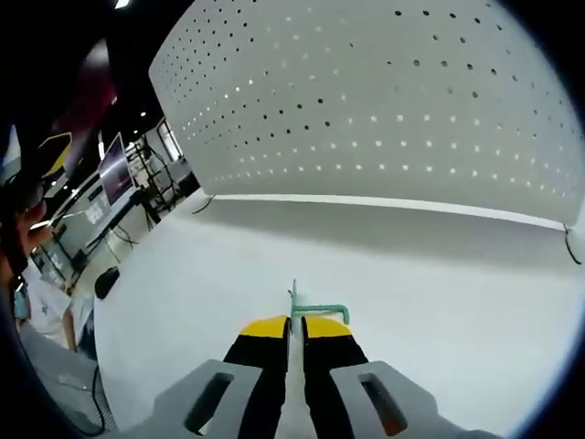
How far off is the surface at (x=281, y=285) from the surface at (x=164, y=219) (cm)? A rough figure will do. 47 cm
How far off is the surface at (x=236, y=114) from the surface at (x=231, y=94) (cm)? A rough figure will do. 3 cm
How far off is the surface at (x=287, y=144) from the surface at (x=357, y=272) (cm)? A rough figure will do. 17 cm
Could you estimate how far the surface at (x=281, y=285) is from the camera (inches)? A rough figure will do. 7 in
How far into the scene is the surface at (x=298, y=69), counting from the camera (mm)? 148 mm
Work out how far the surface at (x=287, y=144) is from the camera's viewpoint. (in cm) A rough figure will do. 22 cm
